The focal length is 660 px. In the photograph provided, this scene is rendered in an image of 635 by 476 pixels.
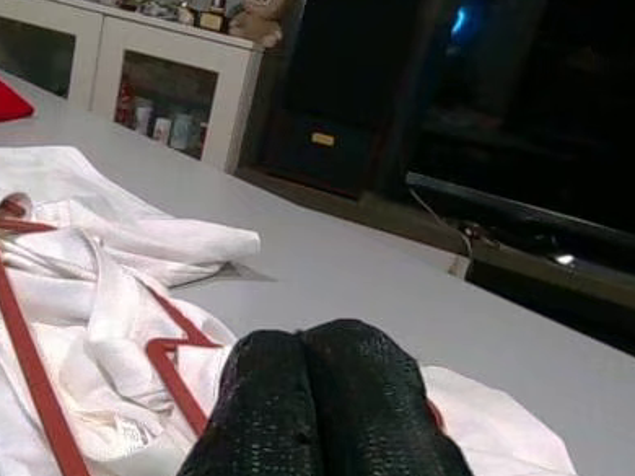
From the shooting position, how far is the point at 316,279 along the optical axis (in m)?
0.565

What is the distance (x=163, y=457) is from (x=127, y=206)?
436 mm

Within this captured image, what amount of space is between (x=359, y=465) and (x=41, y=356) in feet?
0.700

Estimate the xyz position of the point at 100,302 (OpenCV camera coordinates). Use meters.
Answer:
(-0.098, 0.029, 0.289)

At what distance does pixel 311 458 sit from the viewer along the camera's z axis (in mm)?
66

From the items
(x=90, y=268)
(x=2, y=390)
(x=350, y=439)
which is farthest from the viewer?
(x=90, y=268)

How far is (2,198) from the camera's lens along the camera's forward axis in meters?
0.336

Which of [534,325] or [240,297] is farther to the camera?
[534,325]

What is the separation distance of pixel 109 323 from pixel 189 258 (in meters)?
0.202

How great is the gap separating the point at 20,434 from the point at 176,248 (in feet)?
0.826

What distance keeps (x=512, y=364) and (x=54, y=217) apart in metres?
0.336

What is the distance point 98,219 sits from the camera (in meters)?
0.462

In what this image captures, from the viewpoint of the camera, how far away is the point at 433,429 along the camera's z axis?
0.072 metres

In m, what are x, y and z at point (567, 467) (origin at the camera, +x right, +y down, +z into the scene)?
(0.107, 0.099, 0.291)

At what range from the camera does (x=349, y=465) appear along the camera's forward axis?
6.5 centimetres

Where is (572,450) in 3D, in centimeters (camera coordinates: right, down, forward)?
(14.3, 12.0, 38.1)

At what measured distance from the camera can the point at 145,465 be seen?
20.8 centimetres

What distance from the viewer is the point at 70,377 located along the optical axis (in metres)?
0.249

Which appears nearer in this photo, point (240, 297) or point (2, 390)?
point (2, 390)

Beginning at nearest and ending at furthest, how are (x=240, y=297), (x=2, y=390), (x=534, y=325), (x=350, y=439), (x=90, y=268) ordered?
(x=350, y=439), (x=2, y=390), (x=90, y=268), (x=240, y=297), (x=534, y=325)

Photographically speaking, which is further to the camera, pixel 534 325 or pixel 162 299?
pixel 534 325

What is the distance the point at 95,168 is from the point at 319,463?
74.1 cm

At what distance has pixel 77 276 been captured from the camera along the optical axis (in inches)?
12.21
